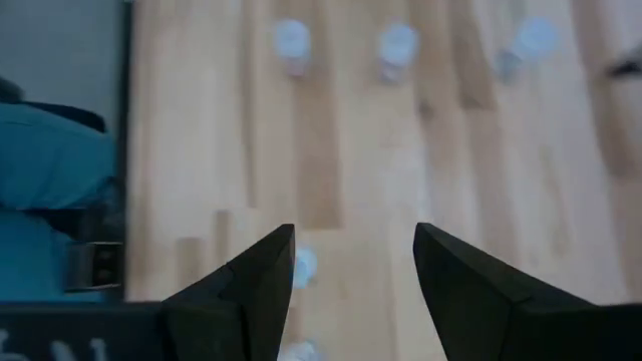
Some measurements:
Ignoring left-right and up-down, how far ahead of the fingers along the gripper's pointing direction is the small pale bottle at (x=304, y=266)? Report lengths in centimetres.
18
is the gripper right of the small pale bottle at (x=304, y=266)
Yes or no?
Yes.
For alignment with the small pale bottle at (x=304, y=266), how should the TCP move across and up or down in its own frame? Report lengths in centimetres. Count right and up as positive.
[-3, -14]
